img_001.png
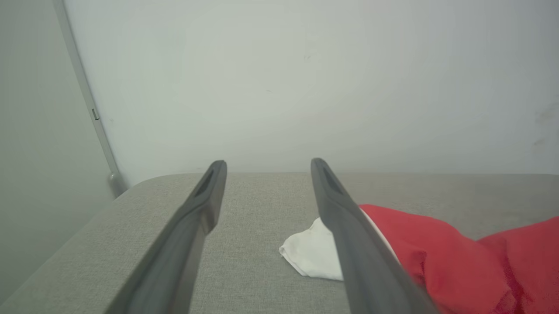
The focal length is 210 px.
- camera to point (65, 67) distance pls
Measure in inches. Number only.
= 21.3
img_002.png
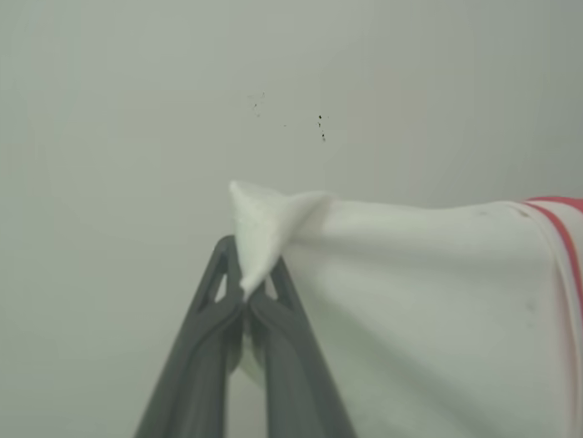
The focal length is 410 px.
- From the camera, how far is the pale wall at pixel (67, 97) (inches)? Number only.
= 18.9
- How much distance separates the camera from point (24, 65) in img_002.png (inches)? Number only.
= 18.1
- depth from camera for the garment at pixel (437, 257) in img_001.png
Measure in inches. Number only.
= 8.5
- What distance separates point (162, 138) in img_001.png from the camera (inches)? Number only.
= 26.6
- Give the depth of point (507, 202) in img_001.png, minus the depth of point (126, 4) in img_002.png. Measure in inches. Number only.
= -4.6
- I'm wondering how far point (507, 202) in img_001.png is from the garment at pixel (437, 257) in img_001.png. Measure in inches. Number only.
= 11.2
